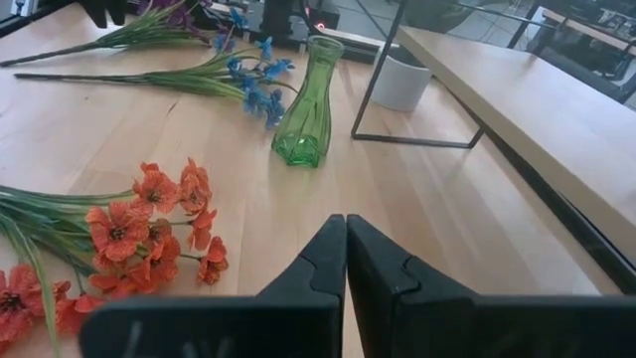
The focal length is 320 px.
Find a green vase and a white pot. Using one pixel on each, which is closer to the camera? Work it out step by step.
Green vase: at (303, 132), depth ≈ 34.6 cm
White pot: at (402, 79), depth ≈ 49.2 cm
Compare the depths: 34.6 < 49.2
Closer to the camera: green vase
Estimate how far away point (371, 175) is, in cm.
37.8
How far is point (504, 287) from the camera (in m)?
0.295
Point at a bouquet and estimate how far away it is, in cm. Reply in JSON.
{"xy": [102, 232], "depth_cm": 18.9}
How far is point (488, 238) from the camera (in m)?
0.343
